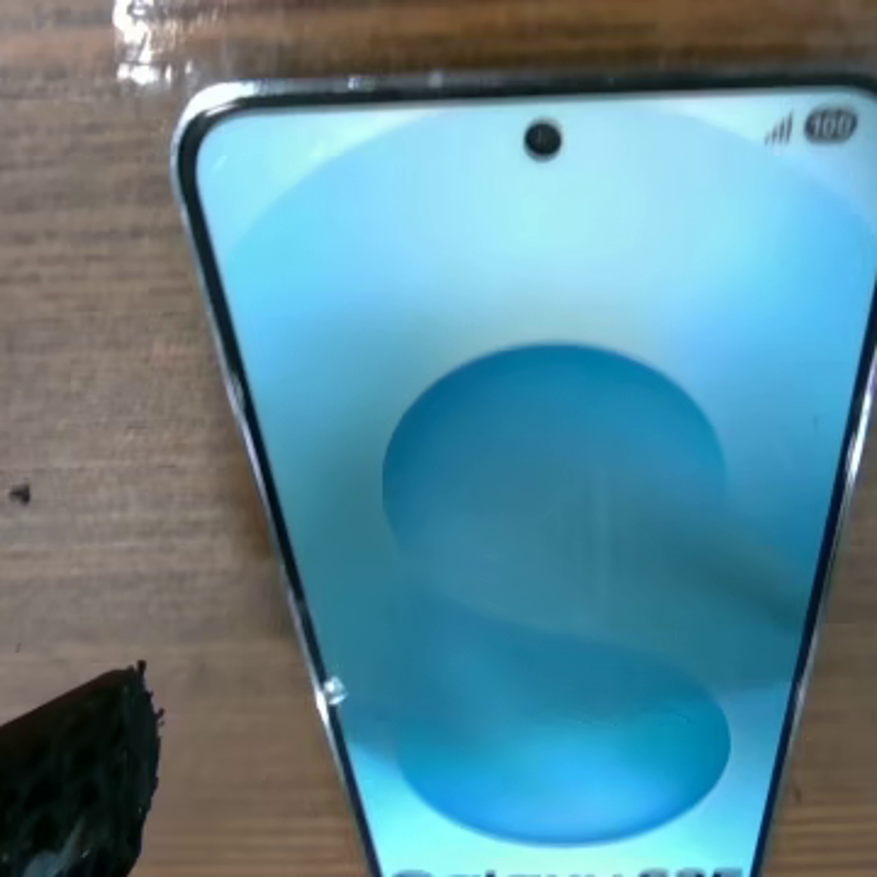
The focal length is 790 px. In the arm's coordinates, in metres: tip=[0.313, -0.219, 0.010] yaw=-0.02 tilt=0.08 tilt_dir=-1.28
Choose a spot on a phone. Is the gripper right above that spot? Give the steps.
Phone: pixel (551, 271)
Going straight down, the gripper lands at: (531, 610)
Error right in the image ~ 0.002 m
Error up in the image ~ 0.049 m
Image right, in the arm's axes = (cos(yaw), sin(yaw)) = (cos(-0.02), sin(-0.02)) = (1.000, -0.020)
Image up, in the arm's axes = (-sin(yaw), cos(yaw)) = (0.020, 1.000)
Move = error right * image right + error up * image up = 0.002 * (1.000, -0.020) + 0.049 * (0.020, 1.000) = (0.003, 0.049) m
New position = tip + move = (0.313, -0.219) + (0.003, 0.049) = (0.316, -0.170) m
Length of the move = sqrt(0.003**2 + 0.049**2) = 0.049 m
Lined up (within 0.02 m)? 0.049 >= 0.02, so no
